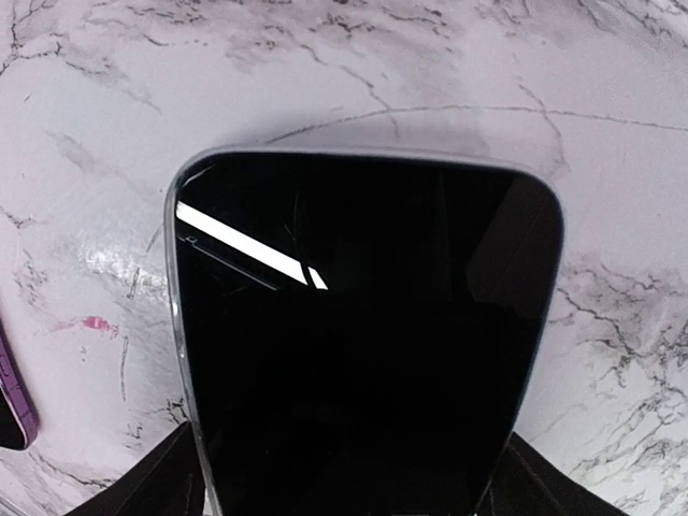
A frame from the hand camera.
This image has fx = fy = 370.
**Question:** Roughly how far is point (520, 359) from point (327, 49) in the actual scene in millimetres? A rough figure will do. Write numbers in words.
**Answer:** eighty-seven millimetres

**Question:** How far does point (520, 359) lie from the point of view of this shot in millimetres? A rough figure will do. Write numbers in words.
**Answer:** eighty-three millimetres

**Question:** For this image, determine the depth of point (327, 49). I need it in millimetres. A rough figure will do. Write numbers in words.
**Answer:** seventy-two millimetres

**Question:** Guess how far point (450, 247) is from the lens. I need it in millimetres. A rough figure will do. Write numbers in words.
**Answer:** seventy-four millimetres

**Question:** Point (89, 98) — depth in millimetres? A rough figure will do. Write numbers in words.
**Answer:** seventy-three millimetres

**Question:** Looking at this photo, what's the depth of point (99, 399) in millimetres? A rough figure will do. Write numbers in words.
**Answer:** ninety-one millimetres

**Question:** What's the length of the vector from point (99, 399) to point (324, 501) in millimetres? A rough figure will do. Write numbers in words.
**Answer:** seventy-three millimetres

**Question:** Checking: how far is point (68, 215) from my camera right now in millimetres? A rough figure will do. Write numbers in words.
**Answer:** seventy-nine millimetres

